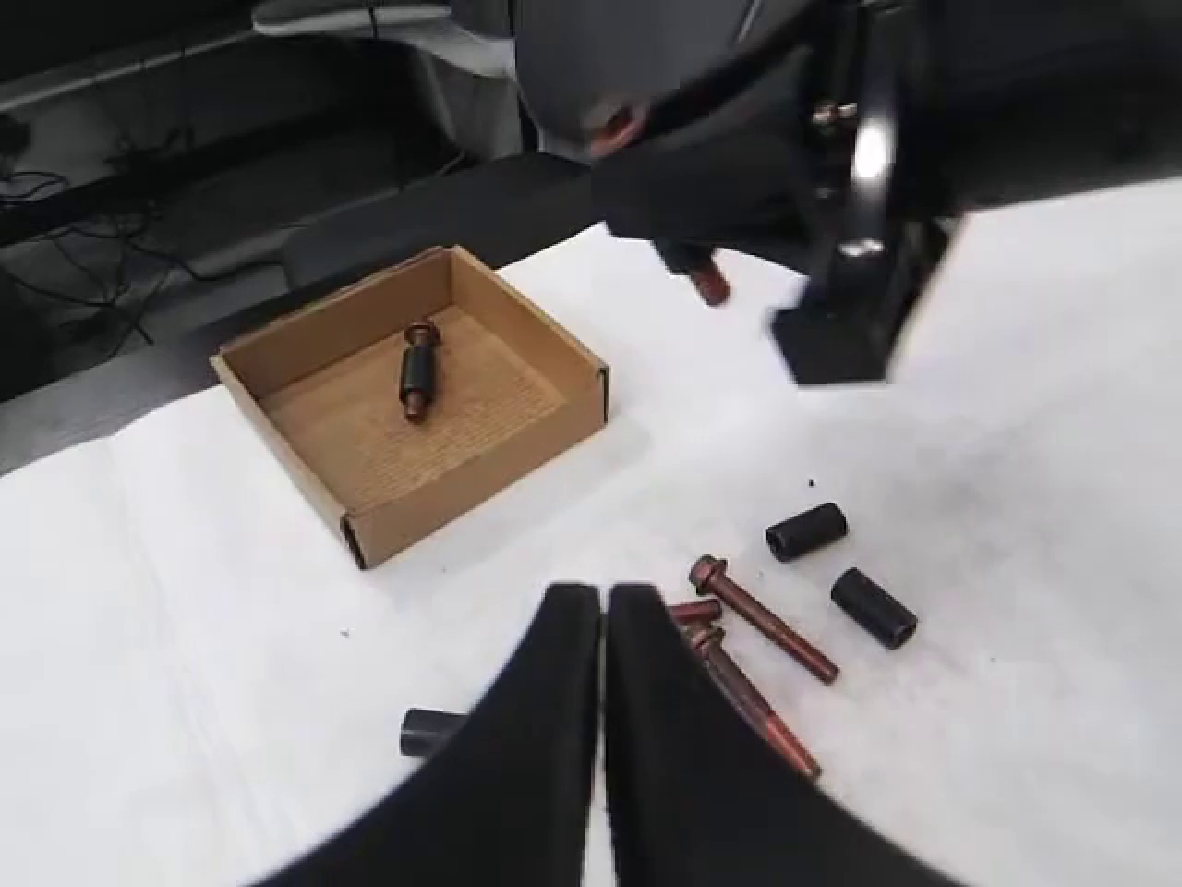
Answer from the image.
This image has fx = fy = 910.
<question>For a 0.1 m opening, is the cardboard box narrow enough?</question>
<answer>no</answer>
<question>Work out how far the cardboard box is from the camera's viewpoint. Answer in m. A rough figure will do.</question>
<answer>0.53 m</answer>
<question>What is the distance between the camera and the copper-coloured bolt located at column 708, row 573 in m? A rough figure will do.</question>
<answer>0.40 m</answer>
